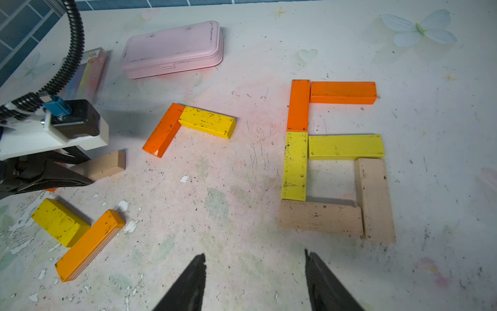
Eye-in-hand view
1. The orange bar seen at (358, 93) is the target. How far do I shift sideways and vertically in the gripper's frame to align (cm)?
Right 15.3 centimetres and up 5.7 centimetres.
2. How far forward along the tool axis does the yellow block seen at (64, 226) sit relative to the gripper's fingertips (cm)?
11.6 centimetres.
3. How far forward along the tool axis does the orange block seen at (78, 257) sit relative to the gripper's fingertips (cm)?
8.5 centimetres.
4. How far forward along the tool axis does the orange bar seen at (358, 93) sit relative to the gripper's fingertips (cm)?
20.6 centimetres.
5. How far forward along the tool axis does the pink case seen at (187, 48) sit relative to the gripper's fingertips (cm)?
31.2 centimetres.
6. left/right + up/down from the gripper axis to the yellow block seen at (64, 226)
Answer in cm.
Left 26.3 centimetres and down 9.7 centimetres.
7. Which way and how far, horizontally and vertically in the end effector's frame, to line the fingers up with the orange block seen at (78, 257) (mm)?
Left 225 millimetres and down 116 millimetres.
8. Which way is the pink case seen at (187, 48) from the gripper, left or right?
Left.
